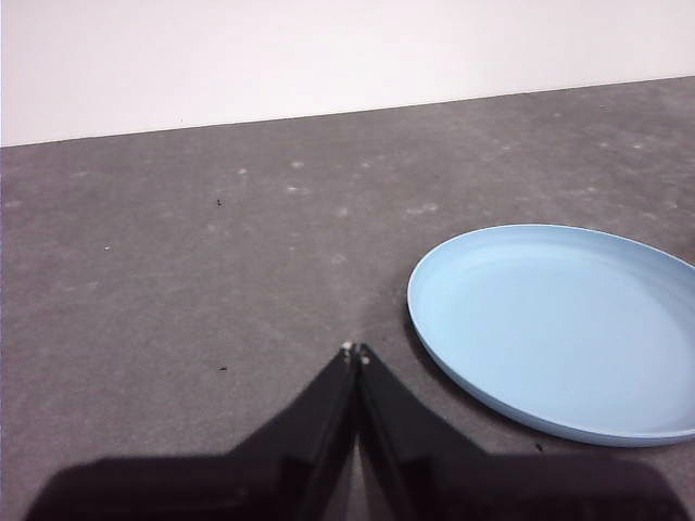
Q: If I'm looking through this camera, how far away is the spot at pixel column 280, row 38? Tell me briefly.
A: Estimated at 27.9 inches.
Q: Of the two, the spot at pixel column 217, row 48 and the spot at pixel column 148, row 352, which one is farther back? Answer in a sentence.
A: I'd go with the spot at pixel column 217, row 48.
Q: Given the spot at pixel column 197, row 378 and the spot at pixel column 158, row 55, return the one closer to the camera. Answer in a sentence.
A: It's the spot at pixel column 197, row 378.
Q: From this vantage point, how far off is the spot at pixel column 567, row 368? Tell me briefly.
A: 11.5 inches, roughly.
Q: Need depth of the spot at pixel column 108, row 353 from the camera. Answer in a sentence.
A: The depth is 12.6 inches.
